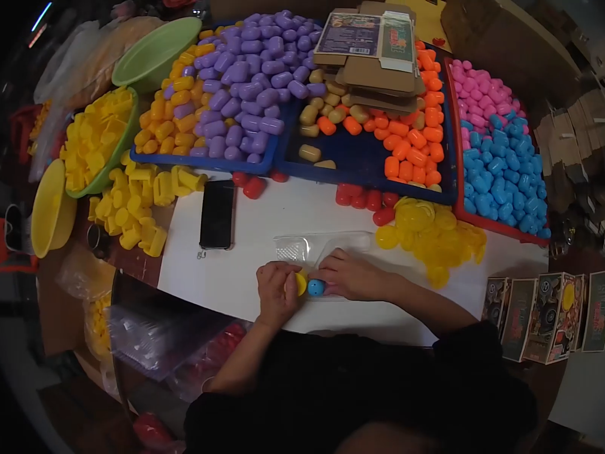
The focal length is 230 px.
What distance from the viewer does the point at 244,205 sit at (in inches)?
18.83

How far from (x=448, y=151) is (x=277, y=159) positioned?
37.0cm

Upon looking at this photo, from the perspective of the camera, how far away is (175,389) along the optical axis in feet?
2.428

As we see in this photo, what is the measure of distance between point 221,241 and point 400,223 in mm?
365

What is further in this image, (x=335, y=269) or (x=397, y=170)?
(x=397, y=170)

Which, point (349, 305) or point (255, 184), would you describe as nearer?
point (349, 305)

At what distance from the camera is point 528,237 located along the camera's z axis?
365 millimetres

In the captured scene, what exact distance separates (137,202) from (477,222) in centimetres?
76.3

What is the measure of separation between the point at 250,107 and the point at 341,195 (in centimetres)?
25.3

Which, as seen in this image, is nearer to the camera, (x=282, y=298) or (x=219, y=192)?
(x=282, y=298)

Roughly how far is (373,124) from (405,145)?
8.7cm

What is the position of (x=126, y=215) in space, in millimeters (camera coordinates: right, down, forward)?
(-410, -26, 424)

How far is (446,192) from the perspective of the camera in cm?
41.1

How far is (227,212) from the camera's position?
0.469m

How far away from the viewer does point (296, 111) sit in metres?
0.446

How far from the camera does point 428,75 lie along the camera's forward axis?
1.366 ft

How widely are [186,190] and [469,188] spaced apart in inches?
24.79

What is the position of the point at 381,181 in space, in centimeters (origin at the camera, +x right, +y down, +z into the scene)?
(15.6, -9.2, 44.0)

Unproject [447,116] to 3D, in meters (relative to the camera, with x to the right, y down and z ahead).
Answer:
(0.340, -0.269, 0.431)

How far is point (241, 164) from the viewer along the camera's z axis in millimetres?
427

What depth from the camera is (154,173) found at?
0.460 metres
